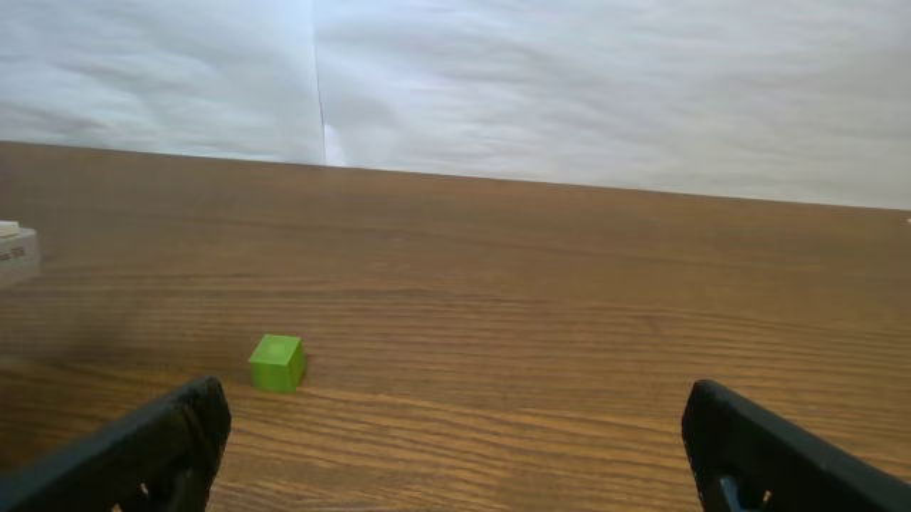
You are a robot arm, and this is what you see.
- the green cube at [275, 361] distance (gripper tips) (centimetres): 23.5
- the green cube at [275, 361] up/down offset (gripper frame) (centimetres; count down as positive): 12.7
